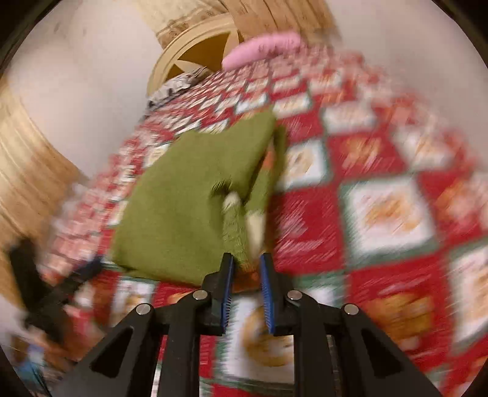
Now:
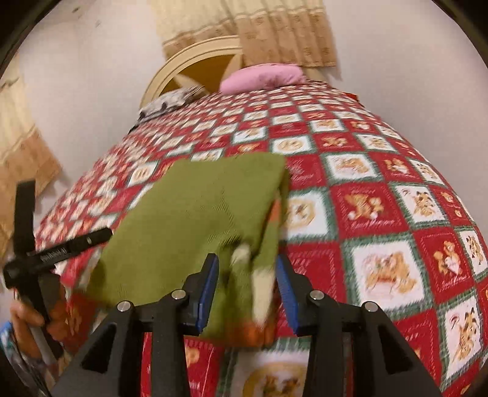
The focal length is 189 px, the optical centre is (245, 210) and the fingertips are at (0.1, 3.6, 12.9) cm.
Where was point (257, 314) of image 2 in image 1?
[251, 253]
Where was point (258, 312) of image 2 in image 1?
[252, 251]
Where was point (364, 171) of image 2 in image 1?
[362, 119]
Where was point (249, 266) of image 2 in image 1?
[241, 211]
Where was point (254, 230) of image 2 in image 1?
[243, 178]
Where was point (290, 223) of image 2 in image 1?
[288, 172]
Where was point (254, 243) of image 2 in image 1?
[242, 190]
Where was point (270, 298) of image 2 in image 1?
[262, 238]
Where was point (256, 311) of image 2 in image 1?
[250, 251]
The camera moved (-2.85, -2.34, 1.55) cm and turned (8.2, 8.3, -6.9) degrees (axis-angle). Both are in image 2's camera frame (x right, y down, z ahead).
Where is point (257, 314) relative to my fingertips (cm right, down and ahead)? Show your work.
In image 1: (251, 253)
Lens distortion: noticeable, but triangulation still works here
With the camera's turn undone = (251, 253) rotated by (-8.2, -8.3, 6.9) degrees = (216, 282)
Shift in x = 216 − 257 = -41 px
Pixels from centre = 216 − 245 = -29 px
Depth = (focal length × move right − pixels from centre × move ahead) / shift = (189 × (-2.85) − (-29) × 1.55) / (-41) = (-538.65 − (-44.95)) / (-41) = -493.7 / (-41) = 12.0 cm
Right of the camera ≈ 0.9 cm
Down from the camera ≈ 7.4 cm
Offset = (right, down, depth) − fingertips = (0.9, 7.4, 12.0) − (0.1, 3.6, 12.9) = (0.8, 3.8, -0.9) cm
Is that point where the fingertips would close? no
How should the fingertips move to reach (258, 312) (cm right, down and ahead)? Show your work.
In image 1: (252, 251)
Lens distortion: noticeable, but triangulation still works here
With the camera's turn undone = (252, 251) rotated by (-8.2, -8.3, 6.9) degrees = (217, 280)
Shift in x = 217 − 258 = -41 px
Pixels from centre = 217 − 245 = -28 px
Depth = (focal length × move right − pixels from centre × move ahead) / shift = (189 × (-2.85) − (-28) × 1.55) / (-41) = (-538.65 − (-43.4)) / (-41) = -495.25 / (-41) = 12.1 cm
Right of the camera ≈ 0.9 cm
Down from the camera ≈ 7.3 cm
Offset = (right, down, depth) − fingertips = (0.9, 7.3, 12.1) − (0.1, 3.6, 12.9) = (0.8, 3.7, -0.8) cm
Is that point where the fingertips would close? no
